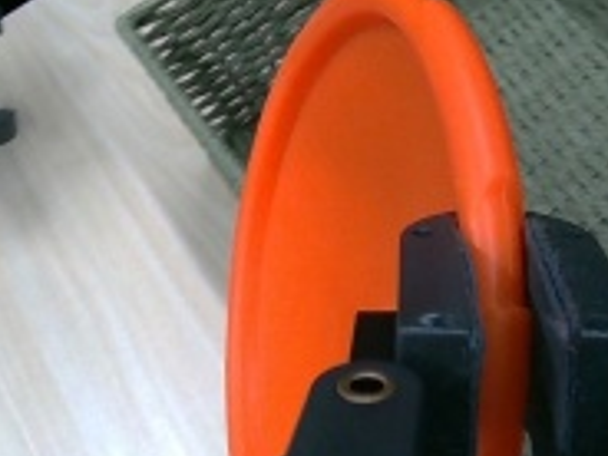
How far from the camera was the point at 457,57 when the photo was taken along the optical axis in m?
0.116

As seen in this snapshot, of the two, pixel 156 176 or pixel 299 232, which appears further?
pixel 156 176

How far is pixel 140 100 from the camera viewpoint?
50.4cm

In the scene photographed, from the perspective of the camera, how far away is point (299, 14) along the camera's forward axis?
41.2cm

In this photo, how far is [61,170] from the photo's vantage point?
0.496 metres

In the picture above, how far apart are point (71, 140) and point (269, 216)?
0.992 feet

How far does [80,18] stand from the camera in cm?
56.2

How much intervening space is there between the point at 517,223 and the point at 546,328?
0.020 meters

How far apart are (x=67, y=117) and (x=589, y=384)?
0.494 meters

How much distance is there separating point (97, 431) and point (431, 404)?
35.8cm

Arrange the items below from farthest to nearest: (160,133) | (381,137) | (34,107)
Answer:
1. (34,107)
2. (160,133)
3. (381,137)

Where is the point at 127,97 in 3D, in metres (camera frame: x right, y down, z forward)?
(-0.117, -0.088, 0.509)

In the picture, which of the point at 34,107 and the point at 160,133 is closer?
the point at 160,133

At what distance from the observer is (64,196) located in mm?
485

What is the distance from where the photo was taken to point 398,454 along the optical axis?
0.060 metres

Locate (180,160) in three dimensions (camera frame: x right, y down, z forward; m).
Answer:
(-0.075, -0.043, 0.469)

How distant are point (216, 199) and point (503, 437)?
369mm

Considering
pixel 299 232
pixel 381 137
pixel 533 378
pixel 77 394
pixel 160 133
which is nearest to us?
pixel 533 378

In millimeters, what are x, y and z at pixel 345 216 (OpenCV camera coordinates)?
(13, -3, 214)

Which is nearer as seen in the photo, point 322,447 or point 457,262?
point 322,447

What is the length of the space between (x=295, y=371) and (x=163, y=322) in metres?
0.201

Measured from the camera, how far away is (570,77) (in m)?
0.404

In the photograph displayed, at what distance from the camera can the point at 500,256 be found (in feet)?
0.301
